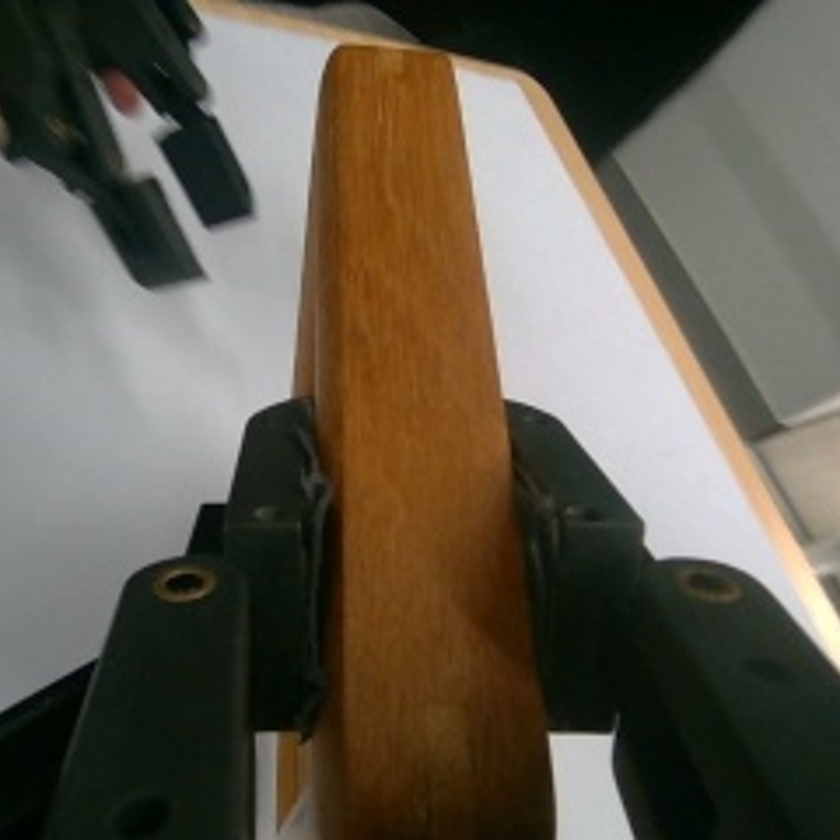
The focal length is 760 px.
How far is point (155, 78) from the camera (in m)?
0.263
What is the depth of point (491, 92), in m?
0.508
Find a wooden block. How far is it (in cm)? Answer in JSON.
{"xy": [390, 264], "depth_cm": 10.2}
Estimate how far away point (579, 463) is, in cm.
8.7
